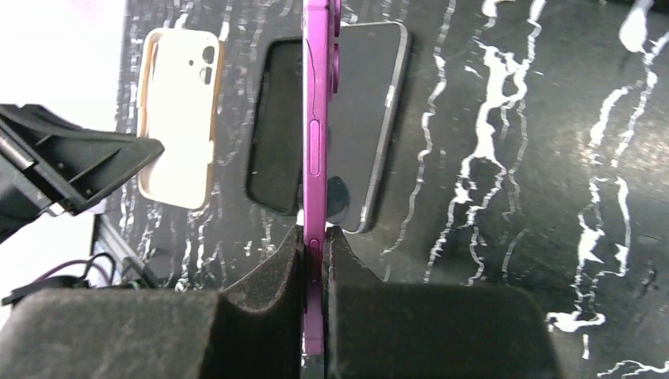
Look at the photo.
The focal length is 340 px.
- What is the Euclidean distance between the spot at pixel (450, 248) and the spot at pixel (25, 273)?
[A] 32 inches [B] 54 inches
- [A]
- Which is farther away in this picture, the spot at pixel (450, 248) or the spot at pixel (604, 73)?
[A] the spot at pixel (450, 248) [B] the spot at pixel (604, 73)
- [A]
- What's nearer the camera in this picture, the spot at pixel (421, 63) or the spot at pixel (300, 155)?
[A] the spot at pixel (421, 63) [B] the spot at pixel (300, 155)
- [A]
- Checking: how far is the spot at pixel (25, 273) from my camera right now?
[A] 26 inches [B] 8 inches [C] 17 inches [D] 11 inches
- [A]
- Any idea how far the spot at pixel (300, 155) is from the spot at pixel (606, 82)?
[A] 3 inches [B] 5 inches [C] 8 inches [D] 2 inches
- [C]
- What distance is there between the spot at pixel (604, 73) and the spot at pixel (13, 125)?
[A] 11 inches [B] 16 inches
- [B]
- Quick one: the spot at pixel (606, 82) or the spot at pixel (13, 125), which is farther out from the camera?
[A] the spot at pixel (606, 82) [B] the spot at pixel (13, 125)
- [B]
